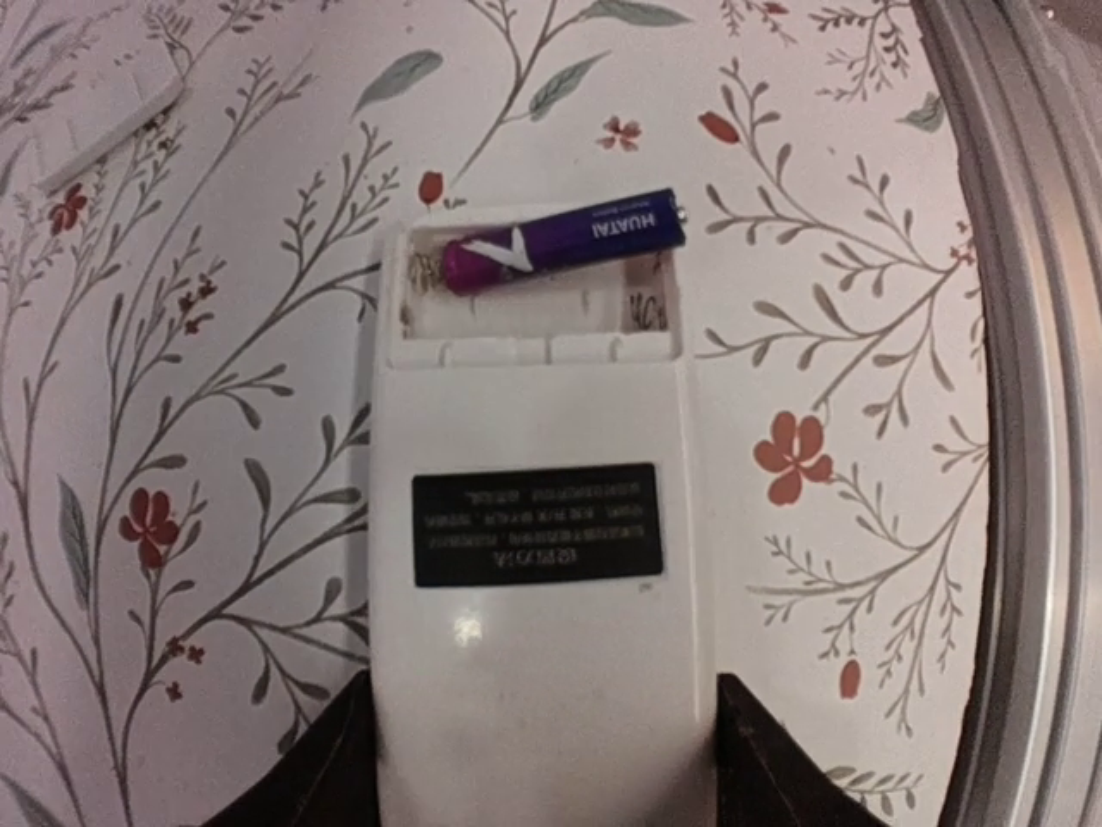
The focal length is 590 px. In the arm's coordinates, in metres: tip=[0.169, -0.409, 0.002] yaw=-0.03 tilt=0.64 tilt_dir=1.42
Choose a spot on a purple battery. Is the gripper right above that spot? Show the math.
Purple battery: pixel (637, 224)
Where the gripper would land: (547, 702)
Error right in the picture ≈ 0.015 m
Error up in the picture ≈ 0.081 m
Picture right, in the arm's axes = (cos(yaw), sin(yaw)) = (cos(-0.03), sin(-0.03)) = (1.000, -0.030)
Picture up, in the arm's axes = (-sin(yaw), cos(yaw)) = (0.030, 1.000)
Move = error right × picture right + error up × picture up = 0.015 × (1.000, -0.030) + 0.081 × (0.030, 1.000) = (0.017, 0.081) m
Target = tip + move = (0.169, -0.409) + (0.017, 0.081) = (0.186, -0.328) m
Length of the move = √(0.017² + 0.081²) = 0.083 m
Lined up (within 0.02 m)? 0.083 ≥ 0.02, so no
